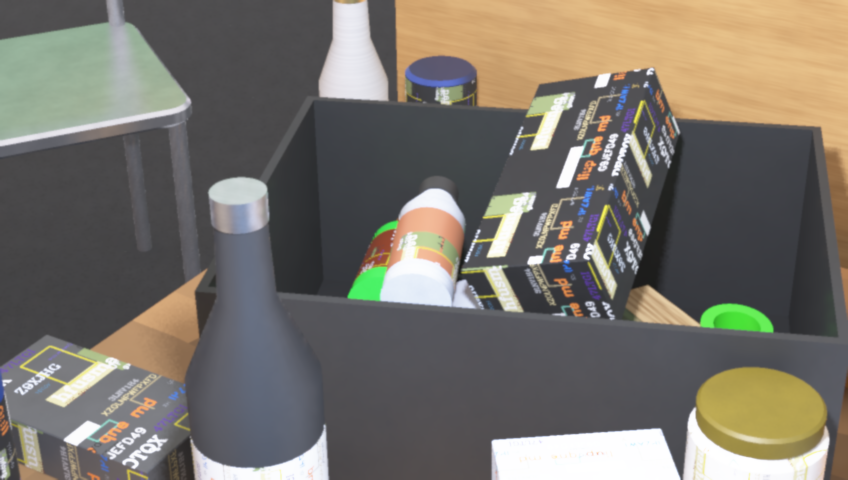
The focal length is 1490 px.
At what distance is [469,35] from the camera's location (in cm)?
143.4

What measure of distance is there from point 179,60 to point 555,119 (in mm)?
2733

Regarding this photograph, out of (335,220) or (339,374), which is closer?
(339,374)

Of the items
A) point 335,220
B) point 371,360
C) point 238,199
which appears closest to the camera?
point 238,199

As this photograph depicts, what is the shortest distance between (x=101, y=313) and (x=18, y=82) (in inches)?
18.37

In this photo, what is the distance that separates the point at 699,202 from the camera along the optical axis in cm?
116.9

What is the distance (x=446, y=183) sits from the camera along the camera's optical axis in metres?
1.095

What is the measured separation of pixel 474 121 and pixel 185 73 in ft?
8.315

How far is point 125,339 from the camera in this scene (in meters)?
1.194

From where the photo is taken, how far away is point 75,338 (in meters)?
2.599

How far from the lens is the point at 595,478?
0.770 meters

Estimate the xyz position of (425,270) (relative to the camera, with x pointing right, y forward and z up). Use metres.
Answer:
(0.001, 1.003, -0.021)

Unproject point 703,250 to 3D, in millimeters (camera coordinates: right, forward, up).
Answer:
(223, 1189, -8)

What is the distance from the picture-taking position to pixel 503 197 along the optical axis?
101.5 centimetres

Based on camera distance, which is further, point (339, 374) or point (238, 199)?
point (339, 374)

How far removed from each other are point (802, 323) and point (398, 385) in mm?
331

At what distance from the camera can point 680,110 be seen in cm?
134.4

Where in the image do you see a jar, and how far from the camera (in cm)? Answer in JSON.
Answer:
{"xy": [756, 428], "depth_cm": 82.9}
